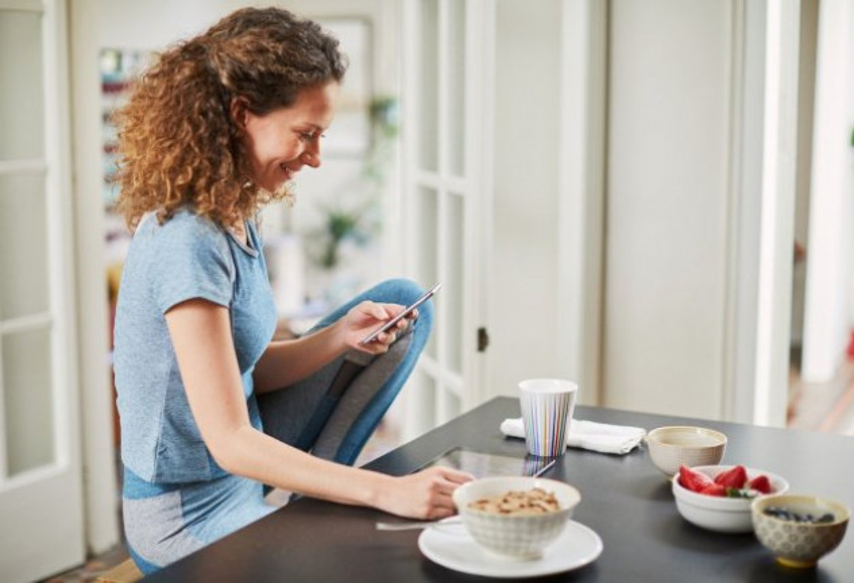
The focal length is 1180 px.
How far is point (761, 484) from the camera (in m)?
1.562
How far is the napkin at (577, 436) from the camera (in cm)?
193.7
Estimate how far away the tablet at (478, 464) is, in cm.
184.1
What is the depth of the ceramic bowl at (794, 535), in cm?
138.7
